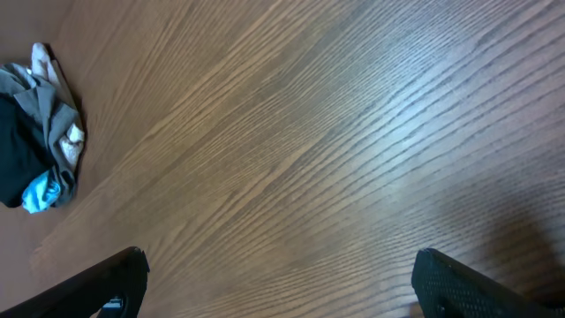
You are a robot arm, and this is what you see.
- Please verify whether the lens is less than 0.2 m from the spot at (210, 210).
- no
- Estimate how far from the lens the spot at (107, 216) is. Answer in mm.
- The spot at (107, 216) sits about 571 mm away.
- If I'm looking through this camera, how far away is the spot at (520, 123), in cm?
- Maybe 22.0 cm.
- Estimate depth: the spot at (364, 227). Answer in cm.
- 29.1 cm.
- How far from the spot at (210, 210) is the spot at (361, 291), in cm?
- Estimated: 22.6 cm.
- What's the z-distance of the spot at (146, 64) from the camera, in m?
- It's 0.471 m away.
